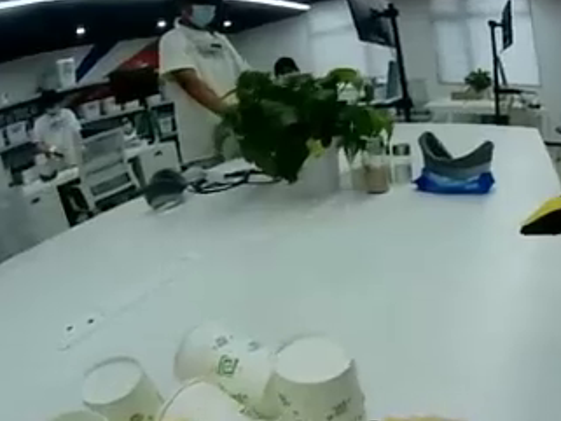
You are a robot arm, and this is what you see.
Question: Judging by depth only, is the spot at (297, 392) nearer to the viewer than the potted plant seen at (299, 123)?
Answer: yep

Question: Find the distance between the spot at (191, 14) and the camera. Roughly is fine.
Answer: It's 147 cm away.

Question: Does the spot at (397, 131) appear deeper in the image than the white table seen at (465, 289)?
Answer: yep

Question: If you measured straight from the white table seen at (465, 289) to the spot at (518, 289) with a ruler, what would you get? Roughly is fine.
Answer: They're about 7 cm apart.

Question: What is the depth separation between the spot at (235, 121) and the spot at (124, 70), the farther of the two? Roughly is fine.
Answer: I'd say 282 cm.

